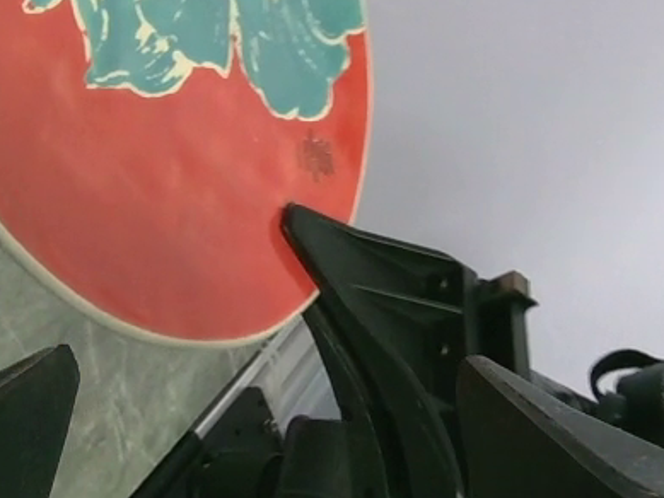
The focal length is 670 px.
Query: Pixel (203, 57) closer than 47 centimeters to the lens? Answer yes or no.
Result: Yes.
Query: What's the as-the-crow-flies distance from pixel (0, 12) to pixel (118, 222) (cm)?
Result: About 5.7 centimeters.
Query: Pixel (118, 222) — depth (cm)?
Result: About 17.8 centimeters.
